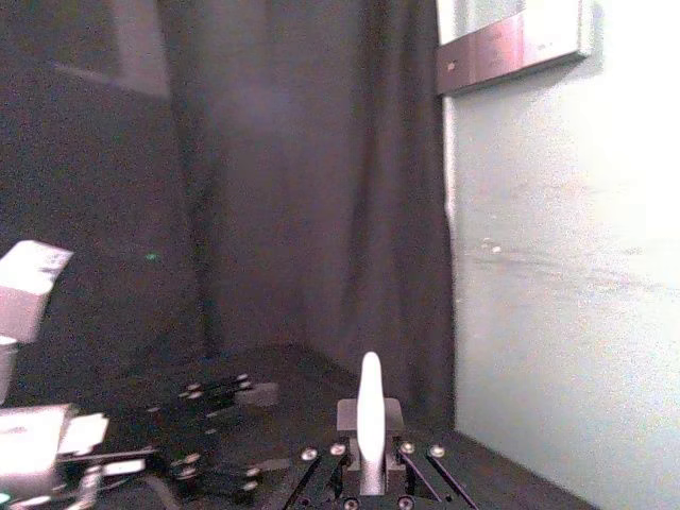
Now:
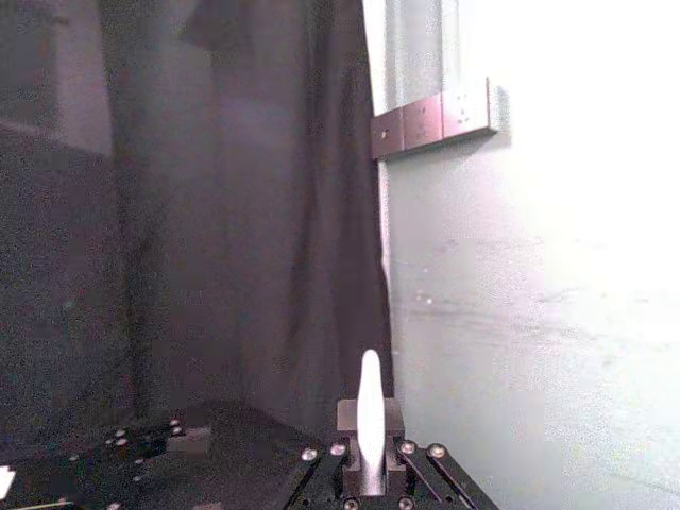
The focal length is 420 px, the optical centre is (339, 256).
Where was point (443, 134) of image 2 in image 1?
[521, 63]
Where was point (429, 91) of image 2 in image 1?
[506, 13]
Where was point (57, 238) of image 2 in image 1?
[126, 186]
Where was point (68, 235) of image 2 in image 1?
[136, 183]
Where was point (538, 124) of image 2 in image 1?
[641, 44]
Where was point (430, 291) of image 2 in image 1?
[498, 239]
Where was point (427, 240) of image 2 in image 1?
[497, 184]
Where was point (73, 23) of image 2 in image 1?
out of view
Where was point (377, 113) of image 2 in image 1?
[444, 41]
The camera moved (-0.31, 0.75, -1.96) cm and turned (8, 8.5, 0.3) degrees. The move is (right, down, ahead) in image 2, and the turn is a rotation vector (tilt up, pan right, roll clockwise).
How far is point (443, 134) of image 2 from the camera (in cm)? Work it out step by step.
In image 1: (521, 63)
Lens distortion: small
With the camera's turn undone = (521, 63) rotated by (-8, -8.5, -0.3) degrees = (443, 137)
Shift in y = 137 − 134 = 3 px, too small to triangulate
Depth by eye ≈ 72.4 cm
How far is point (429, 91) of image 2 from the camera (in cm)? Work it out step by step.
In image 1: (506, 13)
Lens distortion: small
With the camera's turn undone = (506, 13) rotated by (-8, -8.5, -0.3) degrees = (428, 94)
Shift in y = 94 − 91 = 3 px, too small to triangulate
Depth by eye ≈ 77.6 cm
